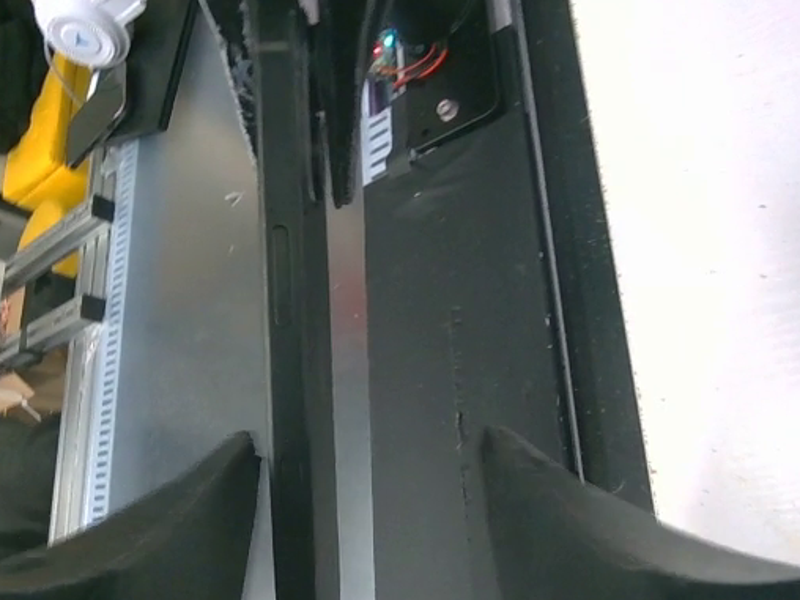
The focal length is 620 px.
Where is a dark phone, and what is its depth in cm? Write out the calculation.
Position in the image: (106, 109)
Endpoints: (71, 167), (125, 69)
Apparent span = sqrt((125 - 71)^2 + (167 - 69)^2) = 112 px
Actual span: about 13.8 cm
Depth = focal length * actual span / apparent span = 620 * 13.8 / 112 = 76.4 cm
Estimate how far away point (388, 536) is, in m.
0.37
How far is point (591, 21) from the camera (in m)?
0.36
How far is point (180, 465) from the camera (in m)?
0.53
